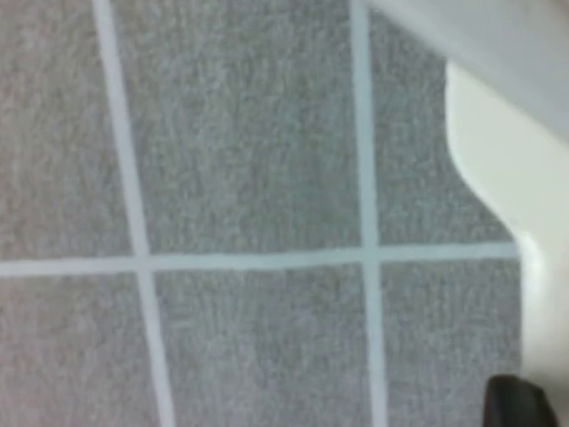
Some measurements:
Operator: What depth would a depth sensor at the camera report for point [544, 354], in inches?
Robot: 5 in
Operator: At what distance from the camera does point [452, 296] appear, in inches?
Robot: 5 in
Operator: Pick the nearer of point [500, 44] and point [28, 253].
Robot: Point [500, 44]
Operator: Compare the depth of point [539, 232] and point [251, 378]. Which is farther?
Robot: Point [251, 378]
